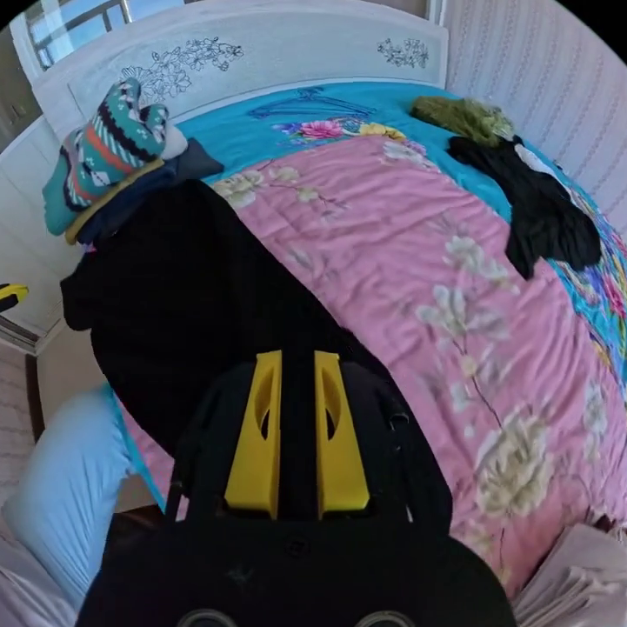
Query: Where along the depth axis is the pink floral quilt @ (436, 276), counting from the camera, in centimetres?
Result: Approximately 44.7 cm.
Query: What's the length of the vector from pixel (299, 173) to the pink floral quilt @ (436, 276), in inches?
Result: Approximately 16.8 in.
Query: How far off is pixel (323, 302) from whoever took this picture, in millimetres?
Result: Approximately 411 mm.
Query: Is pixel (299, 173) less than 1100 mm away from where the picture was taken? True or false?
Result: True.
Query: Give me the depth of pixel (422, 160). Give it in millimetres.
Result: Approximately 647 mm.
